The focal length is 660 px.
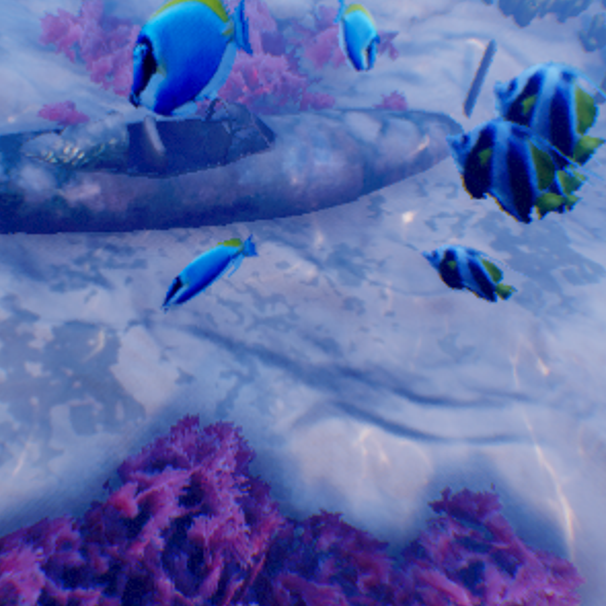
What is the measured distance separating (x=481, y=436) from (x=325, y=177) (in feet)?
9.90

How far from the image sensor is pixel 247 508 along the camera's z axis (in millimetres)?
4917

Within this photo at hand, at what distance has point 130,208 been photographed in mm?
6171

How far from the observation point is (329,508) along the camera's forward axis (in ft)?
17.8

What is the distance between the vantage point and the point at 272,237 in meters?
7.04

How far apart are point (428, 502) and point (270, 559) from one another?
1.48 metres

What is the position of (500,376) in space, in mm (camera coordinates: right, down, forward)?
(1761, 625, 6610)

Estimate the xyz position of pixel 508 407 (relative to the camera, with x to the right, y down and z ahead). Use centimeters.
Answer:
(177, 88, 642)

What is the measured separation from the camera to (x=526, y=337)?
22.8ft

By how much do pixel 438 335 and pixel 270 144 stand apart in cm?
255

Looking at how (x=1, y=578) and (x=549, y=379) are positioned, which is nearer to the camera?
(x=1, y=578)

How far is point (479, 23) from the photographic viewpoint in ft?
33.2

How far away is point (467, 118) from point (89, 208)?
5.36m

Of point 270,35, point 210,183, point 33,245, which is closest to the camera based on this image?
point 33,245

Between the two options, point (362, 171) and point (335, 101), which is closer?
point (362, 171)

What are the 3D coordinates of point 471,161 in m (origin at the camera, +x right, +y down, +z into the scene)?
(0.91, -0.82, 3.78)

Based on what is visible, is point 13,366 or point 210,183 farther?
point 210,183

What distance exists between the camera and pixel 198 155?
23.8 feet

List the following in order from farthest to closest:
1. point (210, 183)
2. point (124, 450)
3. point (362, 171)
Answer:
point (362, 171)
point (210, 183)
point (124, 450)

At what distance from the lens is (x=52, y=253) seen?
227 inches

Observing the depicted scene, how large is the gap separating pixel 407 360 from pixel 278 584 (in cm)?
266

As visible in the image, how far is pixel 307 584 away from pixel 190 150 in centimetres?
454

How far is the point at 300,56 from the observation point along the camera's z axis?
9481 millimetres
